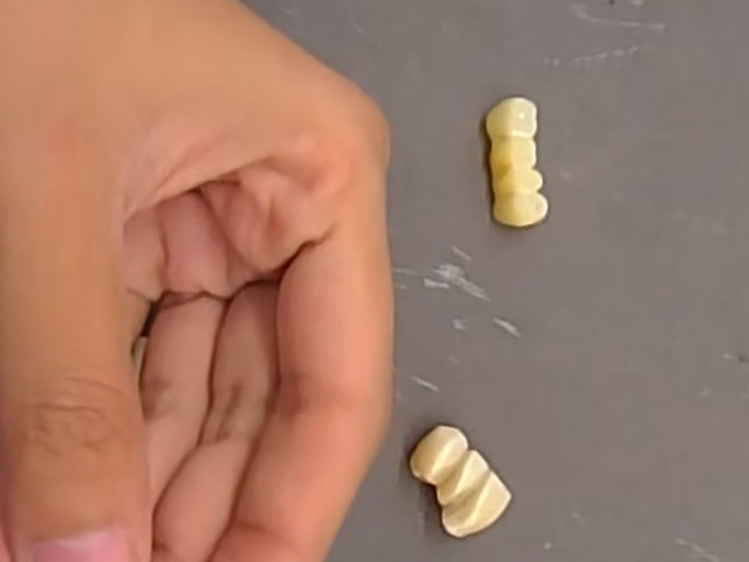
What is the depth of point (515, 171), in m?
0.19
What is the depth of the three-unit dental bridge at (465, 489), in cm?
18.1
